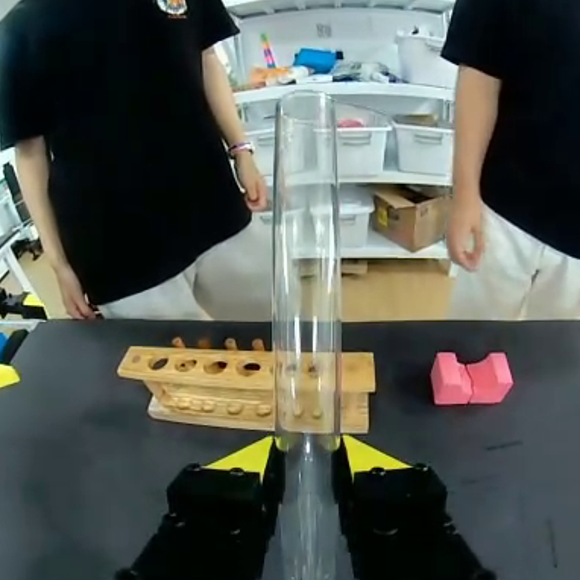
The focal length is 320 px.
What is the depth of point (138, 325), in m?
0.429
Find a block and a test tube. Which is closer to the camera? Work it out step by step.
Block: pixel (450, 378), depth: about 29.9 cm
Test tube: pixel (304, 170), depth: about 10.1 cm
Depths: 10.1 < 29.9
Closer: test tube
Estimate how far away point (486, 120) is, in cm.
37.2
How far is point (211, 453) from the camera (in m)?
0.293
